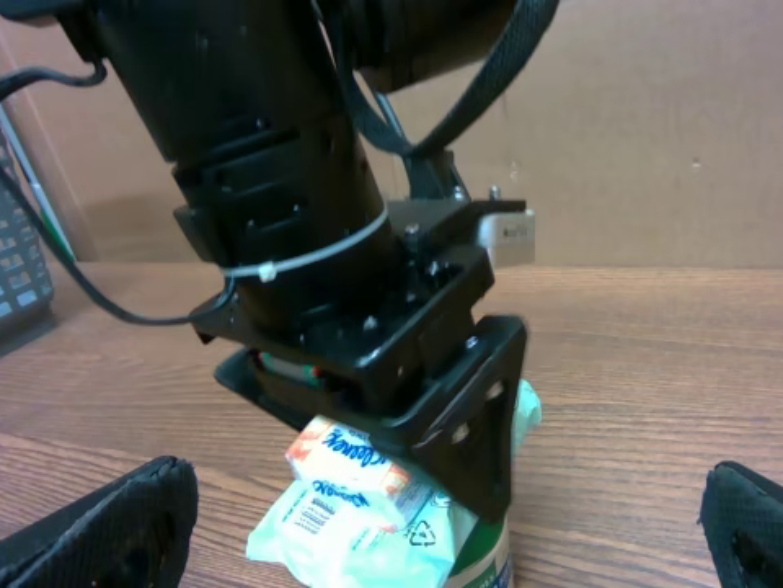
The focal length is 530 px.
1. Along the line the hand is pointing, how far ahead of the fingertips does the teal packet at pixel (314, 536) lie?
5.4 cm.
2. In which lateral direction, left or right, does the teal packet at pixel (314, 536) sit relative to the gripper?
Left.
